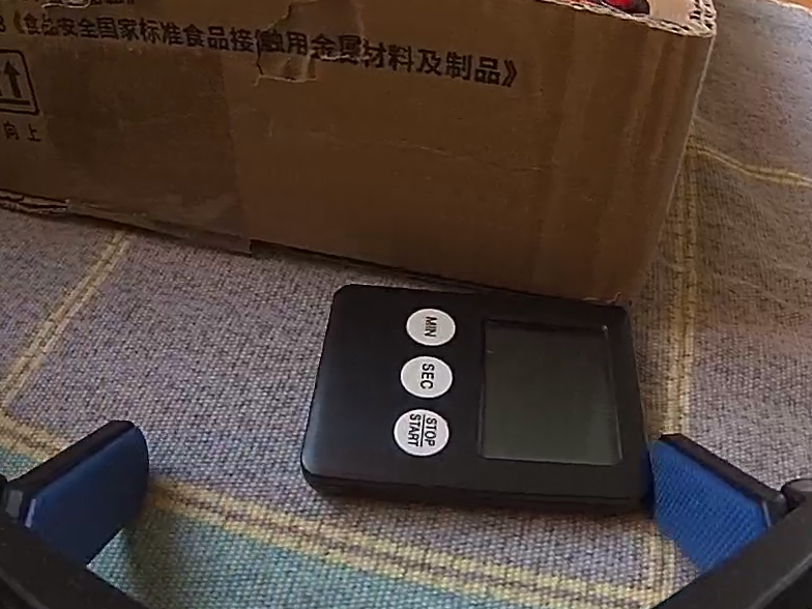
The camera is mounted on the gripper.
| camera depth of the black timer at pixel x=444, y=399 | 15.5 centimetres. |
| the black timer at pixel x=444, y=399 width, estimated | 6.8 centimetres. |
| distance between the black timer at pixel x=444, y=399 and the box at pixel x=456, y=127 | 5.5 centimetres. |
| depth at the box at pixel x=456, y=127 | 15.4 centimetres. |
